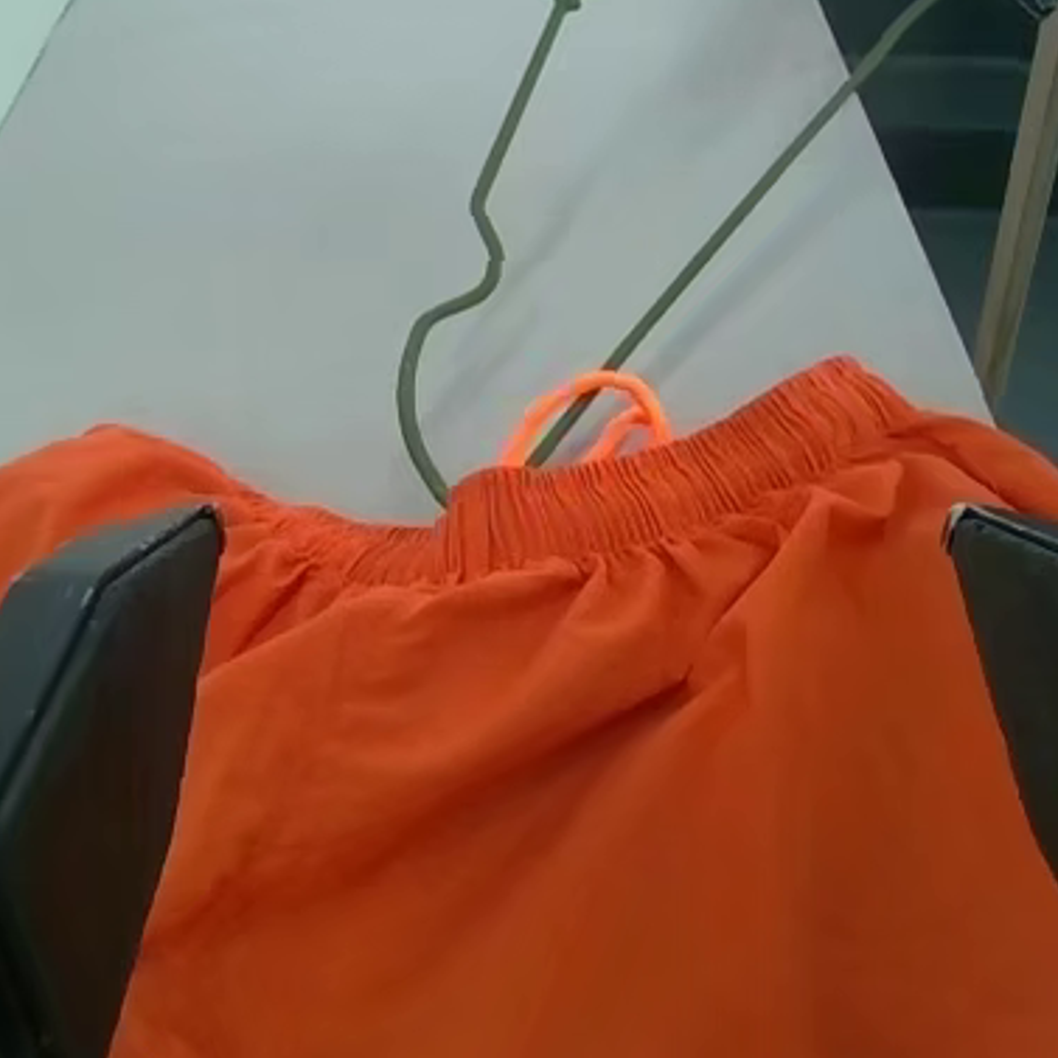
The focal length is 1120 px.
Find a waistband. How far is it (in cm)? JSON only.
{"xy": [514, 514], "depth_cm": 28.7}
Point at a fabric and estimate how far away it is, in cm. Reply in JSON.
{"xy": [596, 792], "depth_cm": 24.1}
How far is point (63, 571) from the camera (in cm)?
8.0
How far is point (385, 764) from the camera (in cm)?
24.5
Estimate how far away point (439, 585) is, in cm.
27.7
